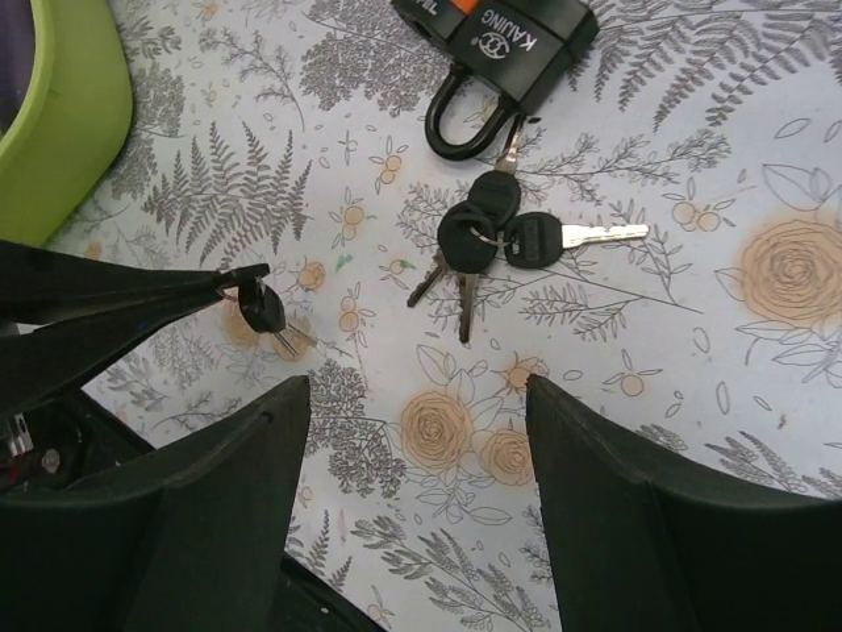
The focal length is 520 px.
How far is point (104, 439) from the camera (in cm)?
38.4
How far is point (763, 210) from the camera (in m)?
0.21
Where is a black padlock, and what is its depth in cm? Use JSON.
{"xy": [519, 45], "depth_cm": 23.1}
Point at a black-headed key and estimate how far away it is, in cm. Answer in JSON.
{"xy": [536, 237], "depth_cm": 24.0}
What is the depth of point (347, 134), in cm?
30.2
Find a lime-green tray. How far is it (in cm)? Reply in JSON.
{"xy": [69, 132], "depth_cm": 34.5}
